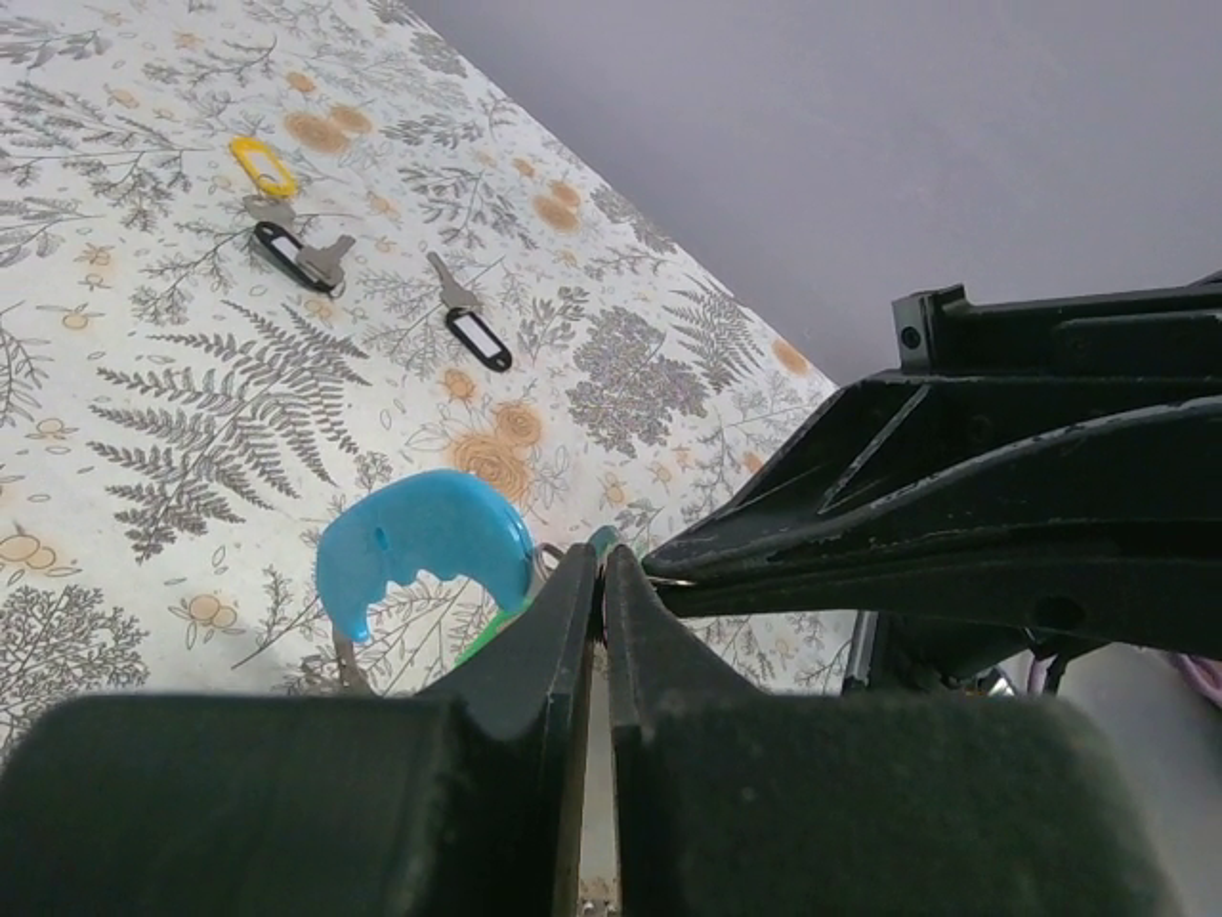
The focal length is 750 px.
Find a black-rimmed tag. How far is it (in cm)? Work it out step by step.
Pixel: (464, 323)
Opposite edges: (452, 310), (506, 369)
Size in the image = sqrt((506 - 452)^2 + (369 - 310)^2) = 80 px
Real size: about 4.7 cm
Depth = focal length * real size / size in the image = 750 * 4.7 / 80 = 44.1 cm
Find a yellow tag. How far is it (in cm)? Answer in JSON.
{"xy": [252, 153], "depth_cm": 42.2}
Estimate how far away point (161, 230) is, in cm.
35.4
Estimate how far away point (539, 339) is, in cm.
46.8
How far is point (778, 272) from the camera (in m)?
0.703
